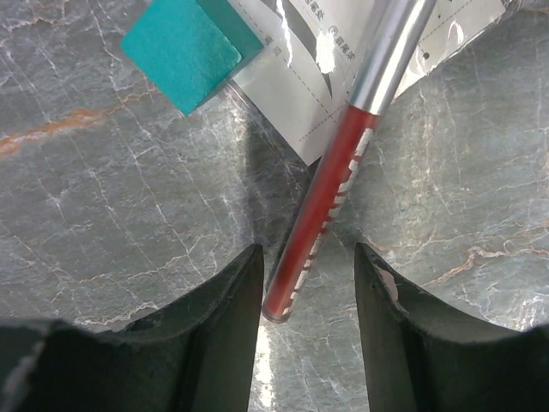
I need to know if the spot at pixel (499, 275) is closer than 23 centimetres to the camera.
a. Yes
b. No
a.
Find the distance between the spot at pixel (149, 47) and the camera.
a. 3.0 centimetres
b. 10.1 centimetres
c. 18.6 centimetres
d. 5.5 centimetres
b.
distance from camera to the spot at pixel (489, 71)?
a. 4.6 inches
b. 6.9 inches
a.
